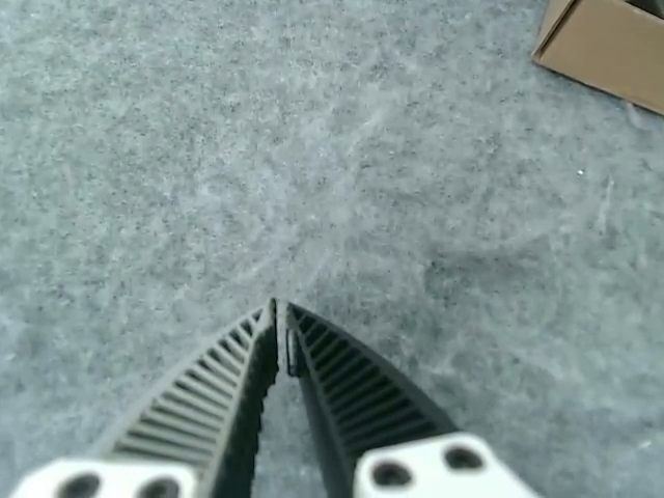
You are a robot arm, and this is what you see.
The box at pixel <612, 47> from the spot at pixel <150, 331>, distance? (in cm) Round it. 21 cm
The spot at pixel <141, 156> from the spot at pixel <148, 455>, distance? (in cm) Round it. 14 cm
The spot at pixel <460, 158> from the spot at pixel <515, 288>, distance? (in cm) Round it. 6 cm
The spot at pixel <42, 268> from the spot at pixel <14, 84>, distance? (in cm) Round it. 8 cm
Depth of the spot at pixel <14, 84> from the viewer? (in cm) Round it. 19 cm
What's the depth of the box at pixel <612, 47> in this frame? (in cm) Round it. 19 cm
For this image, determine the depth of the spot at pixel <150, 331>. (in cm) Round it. 17 cm
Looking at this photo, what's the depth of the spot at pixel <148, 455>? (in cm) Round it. 8 cm
